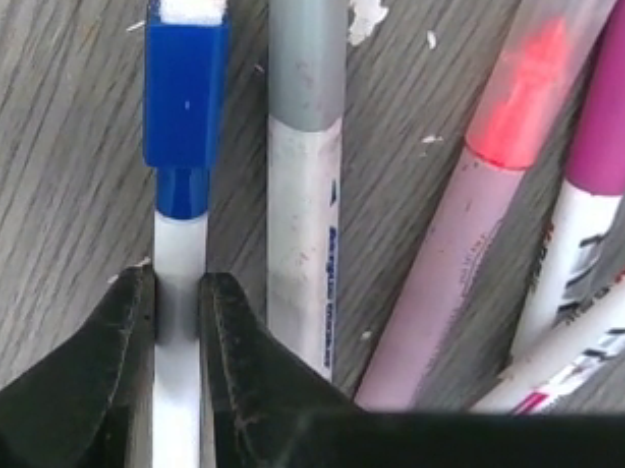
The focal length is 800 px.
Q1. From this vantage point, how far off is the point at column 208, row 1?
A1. about 111 mm

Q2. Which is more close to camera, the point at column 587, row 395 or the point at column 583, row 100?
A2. the point at column 583, row 100

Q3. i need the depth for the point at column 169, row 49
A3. about 112 mm

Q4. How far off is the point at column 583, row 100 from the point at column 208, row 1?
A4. about 72 mm

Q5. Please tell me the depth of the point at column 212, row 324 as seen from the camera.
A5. about 112 mm

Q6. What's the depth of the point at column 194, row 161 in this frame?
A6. about 123 mm

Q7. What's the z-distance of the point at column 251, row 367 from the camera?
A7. about 95 mm

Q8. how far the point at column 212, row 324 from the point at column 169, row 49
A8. about 40 mm

